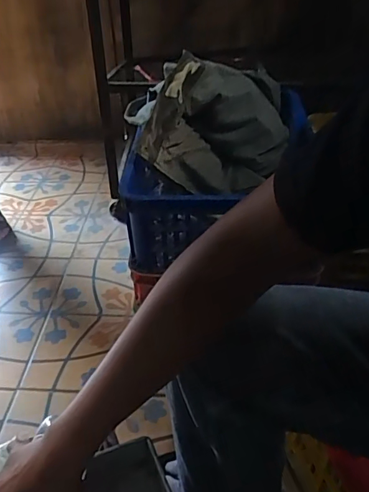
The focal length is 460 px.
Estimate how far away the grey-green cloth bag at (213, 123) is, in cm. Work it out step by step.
Opposite edges: (139, 136), (288, 135)
Actual span ~ 33.9 cm
Span in the image = sqrt((288 - 139)**2 + (136 - 135)**2) = 149 px
Depth = focal length * actual span / span in the image = 460 * 33.9 / 149 = 104.7 cm
